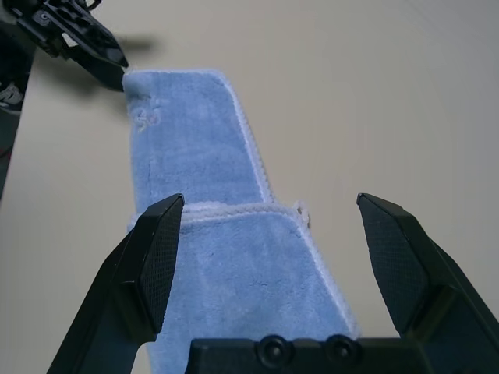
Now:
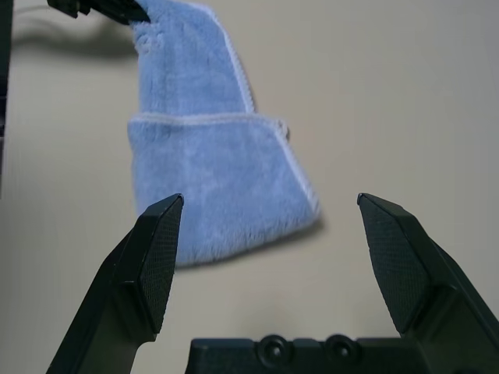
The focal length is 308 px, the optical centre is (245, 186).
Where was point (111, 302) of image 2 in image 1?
on the gripper
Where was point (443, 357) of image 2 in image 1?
on the gripper
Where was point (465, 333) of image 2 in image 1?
on the gripper
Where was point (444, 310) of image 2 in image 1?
on the gripper
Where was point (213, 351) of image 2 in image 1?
on the gripper
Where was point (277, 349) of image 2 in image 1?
on the gripper
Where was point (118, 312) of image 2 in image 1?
on the gripper
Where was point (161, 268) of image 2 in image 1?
on the gripper
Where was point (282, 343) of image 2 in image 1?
on the gripper
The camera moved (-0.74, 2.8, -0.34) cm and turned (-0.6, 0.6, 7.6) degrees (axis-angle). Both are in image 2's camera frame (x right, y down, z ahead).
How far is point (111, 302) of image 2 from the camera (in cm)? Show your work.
Match in image 1: it moves with the camera, so can't triangulate
Depth ~ 7.5 cm
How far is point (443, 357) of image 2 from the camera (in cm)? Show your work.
Match in image 1: it moves with the camera, so can't triangulate
Depth ~ 7.6 cm
